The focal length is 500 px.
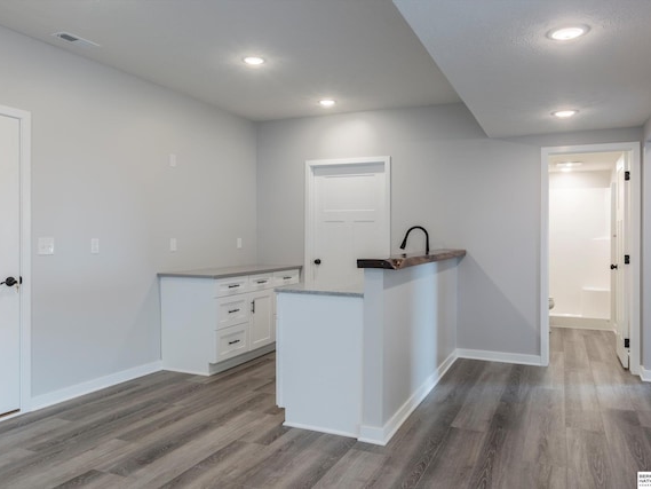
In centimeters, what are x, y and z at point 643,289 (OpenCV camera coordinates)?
(268, 38, 414)

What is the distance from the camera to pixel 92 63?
3.82 metres

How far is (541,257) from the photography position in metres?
4.53

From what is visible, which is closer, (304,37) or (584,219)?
(304,37)

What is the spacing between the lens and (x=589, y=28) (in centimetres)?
221

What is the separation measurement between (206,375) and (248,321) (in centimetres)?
65

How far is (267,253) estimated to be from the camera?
19.0 feet

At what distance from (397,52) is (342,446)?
2.66m

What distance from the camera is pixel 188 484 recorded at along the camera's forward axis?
92.8 inches

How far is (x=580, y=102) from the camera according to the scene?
342cm

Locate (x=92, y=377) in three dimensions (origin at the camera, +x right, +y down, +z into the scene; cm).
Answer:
(-177, 100, 382)

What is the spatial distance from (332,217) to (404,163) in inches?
39.2

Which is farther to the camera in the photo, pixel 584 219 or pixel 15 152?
pixel 584 219

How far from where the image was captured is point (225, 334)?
14.3ft

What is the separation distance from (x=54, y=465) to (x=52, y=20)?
2.59 m

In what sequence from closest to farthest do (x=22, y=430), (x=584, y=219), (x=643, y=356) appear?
(x=22, y=430)
(x=643, y=356)
(x=584, y=219)

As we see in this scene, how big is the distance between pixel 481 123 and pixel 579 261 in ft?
12.4

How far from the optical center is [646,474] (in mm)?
2402

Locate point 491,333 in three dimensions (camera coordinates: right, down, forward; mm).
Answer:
(1595, 857, 4752)

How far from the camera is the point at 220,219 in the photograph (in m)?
5.23

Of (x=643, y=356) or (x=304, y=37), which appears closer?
(x=304, y=37)

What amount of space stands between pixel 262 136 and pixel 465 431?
398 cm

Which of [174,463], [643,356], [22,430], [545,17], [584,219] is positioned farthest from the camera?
[584,219]
